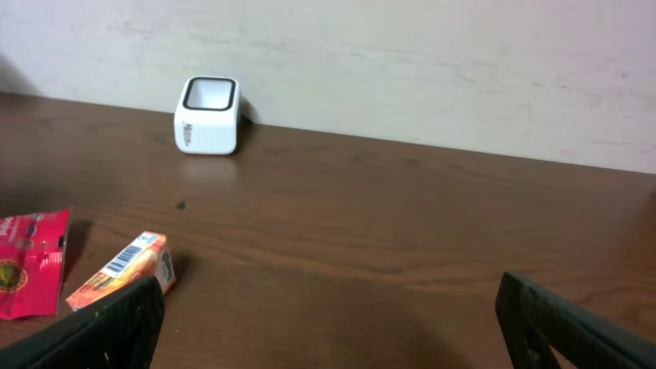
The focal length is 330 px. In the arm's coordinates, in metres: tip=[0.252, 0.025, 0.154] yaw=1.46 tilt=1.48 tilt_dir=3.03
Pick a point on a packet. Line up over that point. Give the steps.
Packet: at (33, 232)
Going straight down, the gripper lands: below the image
Offset right in the image ≈ -0.254 m
Offset up in the image ≈ 0.164 m
Image right, in the arm's axes = (cos(yaw), sin(yaw)) = (cos(1.46), sin(1.46)) = (0.111, 0.994)
Image up, in the arm's axes = (-sin(yaw), cos(yaw)) = (-0.994, 0.111)
Move = offset right · image right + offset up · image up = -0.254 · (0.111, 0.994) + 0.164 · (-0.994, 0.111) = (-0.191, -0.234) m
Goal = tip + move = (0.252, 0.025) + (-0.191, -0.234) = (0.061, -0.209) m
Distance to move = √((-0.191)² + (-0.234)²) = 0.302 m
Lined up before moving (within 0.02 m)? 0.302 ≥ 0.02, so no
